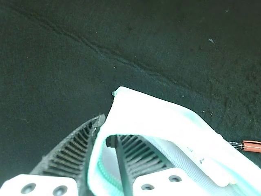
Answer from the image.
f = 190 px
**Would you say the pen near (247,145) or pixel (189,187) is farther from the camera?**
pen near (247,145)

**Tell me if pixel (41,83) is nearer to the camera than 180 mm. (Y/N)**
N

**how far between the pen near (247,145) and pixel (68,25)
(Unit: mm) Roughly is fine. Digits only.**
296

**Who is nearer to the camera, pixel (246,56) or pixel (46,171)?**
pixel (46,171)

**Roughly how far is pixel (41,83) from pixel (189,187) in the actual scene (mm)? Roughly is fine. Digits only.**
251

